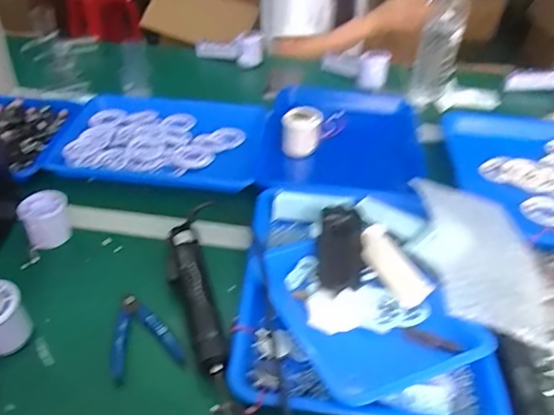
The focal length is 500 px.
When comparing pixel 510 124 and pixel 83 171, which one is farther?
pixel 510 124

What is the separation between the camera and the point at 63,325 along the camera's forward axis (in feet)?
1.74

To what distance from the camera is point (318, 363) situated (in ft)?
1.69

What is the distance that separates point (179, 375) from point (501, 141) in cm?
68.9

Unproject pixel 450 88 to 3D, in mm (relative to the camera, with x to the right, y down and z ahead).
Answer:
(341, -237, 1061)

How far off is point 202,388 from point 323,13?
1.06m

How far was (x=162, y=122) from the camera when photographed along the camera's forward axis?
2.903ft

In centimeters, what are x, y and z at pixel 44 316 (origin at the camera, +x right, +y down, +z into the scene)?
(-26.3, 12.2, 53.1)

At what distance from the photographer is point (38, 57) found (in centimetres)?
107.1

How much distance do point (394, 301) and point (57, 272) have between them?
15.78 inches

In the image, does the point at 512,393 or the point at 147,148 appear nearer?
the point at 512,393

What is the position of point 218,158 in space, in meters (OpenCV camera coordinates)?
(-0.099, -0.079, 0.811)

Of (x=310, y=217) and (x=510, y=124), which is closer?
(x=310, y=217)

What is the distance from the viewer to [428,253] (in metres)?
0.58

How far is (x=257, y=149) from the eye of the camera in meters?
0.84

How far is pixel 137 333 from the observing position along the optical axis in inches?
20.51

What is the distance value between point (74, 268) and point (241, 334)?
0.785 feet

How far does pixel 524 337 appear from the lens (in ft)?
1.71

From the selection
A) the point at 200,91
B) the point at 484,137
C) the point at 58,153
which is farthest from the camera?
the point at 200,91

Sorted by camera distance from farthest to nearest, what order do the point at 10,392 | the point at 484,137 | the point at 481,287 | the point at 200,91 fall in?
the point at 200,91 → the point at 484,137 → the point at 481,287 → the point at 10,392

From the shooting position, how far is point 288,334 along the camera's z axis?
0.53 metres

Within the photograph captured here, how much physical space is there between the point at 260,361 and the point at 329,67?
78.0 cm

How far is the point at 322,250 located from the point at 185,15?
1361mm
